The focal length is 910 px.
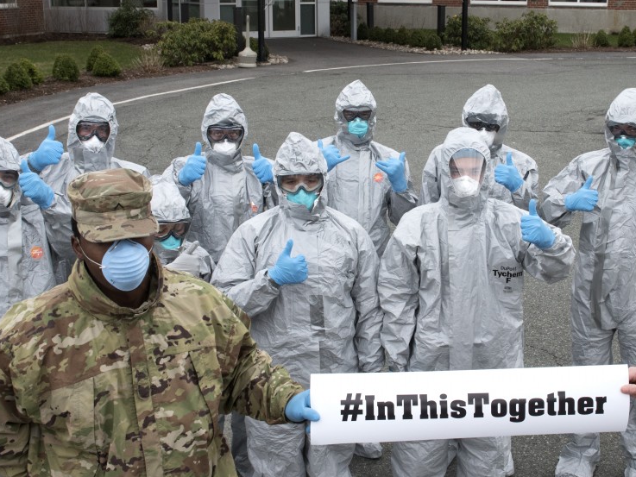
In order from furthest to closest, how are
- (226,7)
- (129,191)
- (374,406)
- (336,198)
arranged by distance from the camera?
(226,7)
(336,198)
(374,406)
(129,191)

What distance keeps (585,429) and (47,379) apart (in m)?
2.04

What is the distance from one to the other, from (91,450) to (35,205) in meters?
2.31

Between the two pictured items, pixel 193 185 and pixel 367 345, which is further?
pixel 193 185

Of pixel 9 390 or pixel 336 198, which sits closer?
pixel 9 390

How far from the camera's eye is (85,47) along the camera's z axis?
26.3 meters

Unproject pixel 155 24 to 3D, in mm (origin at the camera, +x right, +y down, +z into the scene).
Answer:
(-4264, -5667, 24551)

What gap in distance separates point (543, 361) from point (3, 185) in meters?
3.71

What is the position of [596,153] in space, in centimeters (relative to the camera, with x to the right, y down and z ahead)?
(165, -51, 528)

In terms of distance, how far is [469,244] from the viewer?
4.36m

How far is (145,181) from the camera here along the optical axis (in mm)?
2941

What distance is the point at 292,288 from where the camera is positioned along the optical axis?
14.7ft

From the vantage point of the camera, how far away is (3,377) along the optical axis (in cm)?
288

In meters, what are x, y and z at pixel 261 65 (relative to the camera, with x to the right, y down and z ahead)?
(-1.33, -4.09, 21.67)

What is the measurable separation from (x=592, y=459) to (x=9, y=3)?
28.6 meters

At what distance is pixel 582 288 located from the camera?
5141 millimetres

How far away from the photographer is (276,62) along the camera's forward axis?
873 inches

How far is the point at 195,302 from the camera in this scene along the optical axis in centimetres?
301

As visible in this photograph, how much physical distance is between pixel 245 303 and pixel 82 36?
2702cm

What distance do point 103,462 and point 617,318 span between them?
3.15 meters

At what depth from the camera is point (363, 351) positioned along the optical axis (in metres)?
4.61

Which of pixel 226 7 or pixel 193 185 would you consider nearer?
pixel 193 185

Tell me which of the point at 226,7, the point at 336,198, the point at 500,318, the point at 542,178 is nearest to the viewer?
the point at 500,318
